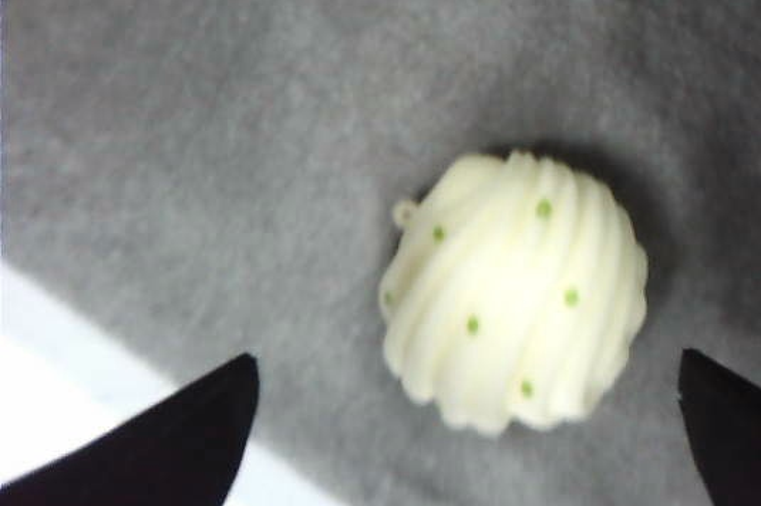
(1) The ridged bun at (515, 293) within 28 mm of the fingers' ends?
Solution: yep
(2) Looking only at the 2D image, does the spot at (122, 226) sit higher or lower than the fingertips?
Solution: higher
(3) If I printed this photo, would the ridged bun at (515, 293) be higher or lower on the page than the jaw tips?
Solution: higher
